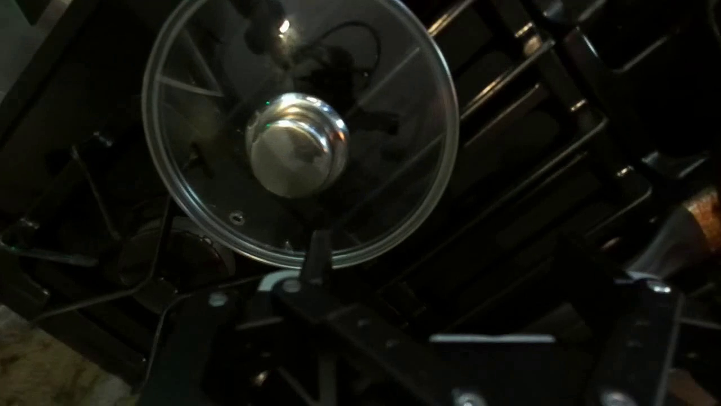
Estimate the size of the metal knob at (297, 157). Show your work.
Real size ≈ 5.9 cm
Edges: (297, 93), (297, 197)
Size in pixels = 197 − 93 = 104 px
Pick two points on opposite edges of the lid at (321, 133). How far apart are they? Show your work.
Real size ≈ 19.3 cm
Edges: (146, 133), (457, 133)
Size in pixels = 457 − 146 = 311 px
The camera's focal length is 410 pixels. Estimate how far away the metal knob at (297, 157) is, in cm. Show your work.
Distance = focal length × real size / size in pixels = 410 × 5.9 / 104 = 23.3 cm
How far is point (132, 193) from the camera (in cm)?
33.9
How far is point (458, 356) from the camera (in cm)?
9.1
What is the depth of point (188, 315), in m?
0.101
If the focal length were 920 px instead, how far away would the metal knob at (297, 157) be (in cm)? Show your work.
Distance = focal length × real size / size in pixels = 920 × 5.9 / 104 = 52.2 cm
